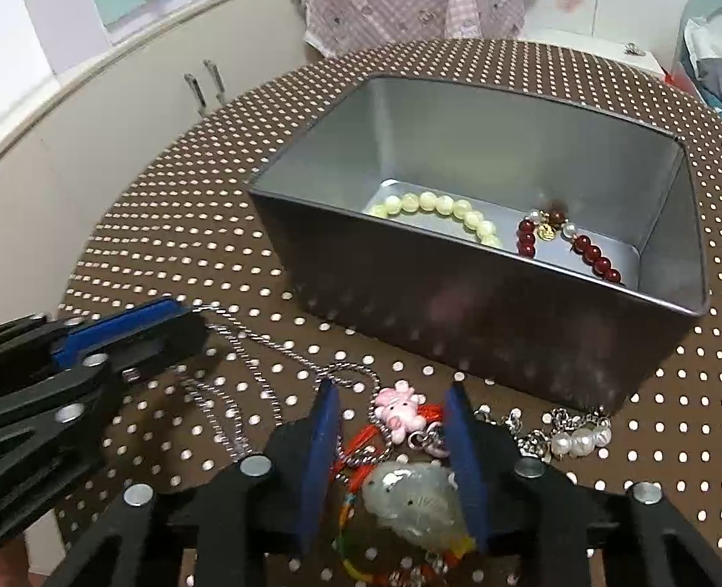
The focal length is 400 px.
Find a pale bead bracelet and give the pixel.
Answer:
[443, 209]

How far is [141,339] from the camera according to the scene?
0.128m

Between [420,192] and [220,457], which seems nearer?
[220,457]

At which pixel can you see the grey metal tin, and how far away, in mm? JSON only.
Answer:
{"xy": [494, 318], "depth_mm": 110}

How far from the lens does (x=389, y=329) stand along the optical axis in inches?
5.83

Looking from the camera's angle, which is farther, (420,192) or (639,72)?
(639,72)

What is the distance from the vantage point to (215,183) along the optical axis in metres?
0.253

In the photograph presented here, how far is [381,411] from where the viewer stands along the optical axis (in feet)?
0.442

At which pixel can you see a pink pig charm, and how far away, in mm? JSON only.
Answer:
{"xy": [399, 407], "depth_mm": 129}

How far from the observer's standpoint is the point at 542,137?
149 millimetres

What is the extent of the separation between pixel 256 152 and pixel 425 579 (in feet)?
0.893

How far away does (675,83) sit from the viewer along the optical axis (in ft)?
3.383

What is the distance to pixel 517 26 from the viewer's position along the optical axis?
108.4 centimetres

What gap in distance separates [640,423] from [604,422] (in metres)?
0.016

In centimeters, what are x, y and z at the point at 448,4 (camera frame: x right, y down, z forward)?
(20.2, -71.1, 77.1)

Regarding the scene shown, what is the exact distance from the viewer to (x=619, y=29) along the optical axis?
1086 mm

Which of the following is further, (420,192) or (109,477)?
(420,192)

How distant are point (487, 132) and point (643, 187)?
7.5 centimetres

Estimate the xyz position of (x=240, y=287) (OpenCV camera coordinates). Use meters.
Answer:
(-0.059, -0.003, 0.191)

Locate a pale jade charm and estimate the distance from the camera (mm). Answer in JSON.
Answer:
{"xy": [414, 496], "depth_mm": 113}

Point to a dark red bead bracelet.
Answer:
[579,246]

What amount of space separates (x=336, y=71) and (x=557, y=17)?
58.18 inches
